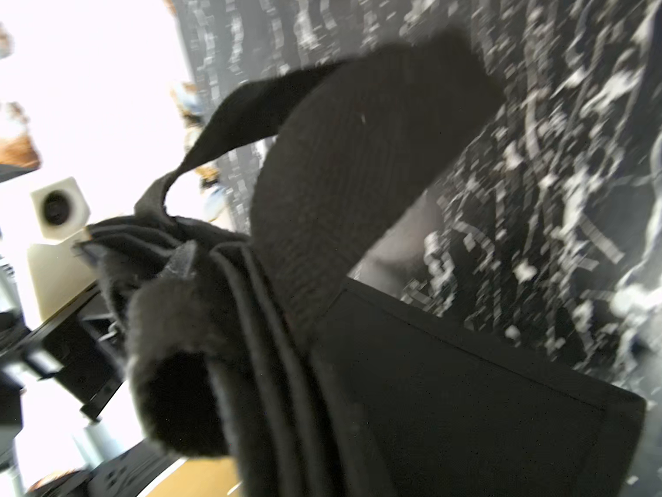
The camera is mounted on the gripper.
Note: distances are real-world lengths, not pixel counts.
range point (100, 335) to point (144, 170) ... 56.8 centimeters
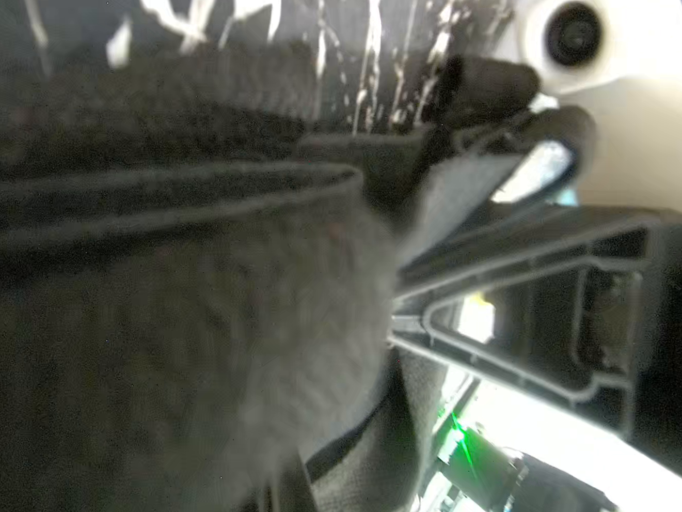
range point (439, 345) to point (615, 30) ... 10.0 centimeters
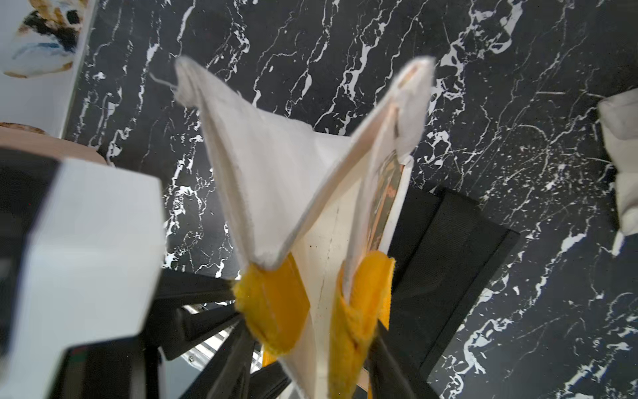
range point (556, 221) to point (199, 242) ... 48.3 centimeters
